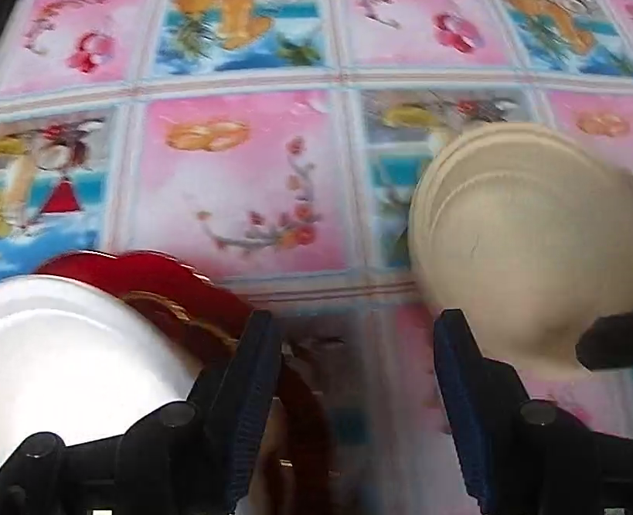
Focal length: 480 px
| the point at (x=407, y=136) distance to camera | 29.7 cm |
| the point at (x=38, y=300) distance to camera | 14.4 cm |
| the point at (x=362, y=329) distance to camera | 25.2 cm |
